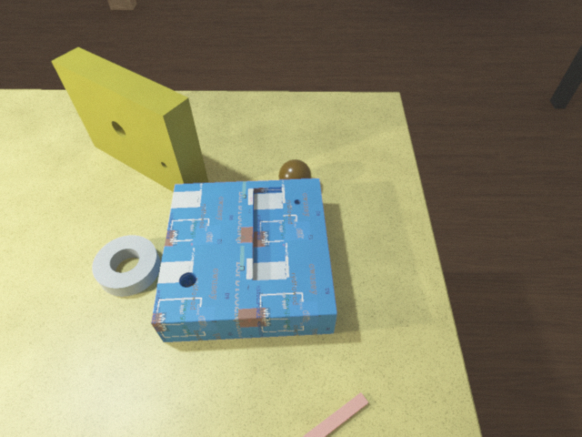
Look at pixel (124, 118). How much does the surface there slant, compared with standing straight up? 1 deg
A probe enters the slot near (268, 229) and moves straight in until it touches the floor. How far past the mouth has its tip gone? 0.009 meters
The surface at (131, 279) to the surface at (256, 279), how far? 0.137 meters
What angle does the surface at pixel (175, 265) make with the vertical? 90 deg
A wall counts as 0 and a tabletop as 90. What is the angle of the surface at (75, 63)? 90 deg
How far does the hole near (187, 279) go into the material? 0.023 meters
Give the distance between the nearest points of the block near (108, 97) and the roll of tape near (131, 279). 0.080 meters
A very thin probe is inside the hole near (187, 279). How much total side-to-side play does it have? 0.018 meters
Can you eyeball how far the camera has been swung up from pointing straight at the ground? 39 deg
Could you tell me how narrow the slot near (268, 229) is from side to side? 0.034 meters
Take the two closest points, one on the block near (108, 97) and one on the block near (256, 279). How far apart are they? 0.012 meters
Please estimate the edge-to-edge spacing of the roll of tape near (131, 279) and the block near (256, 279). 0.016 meters
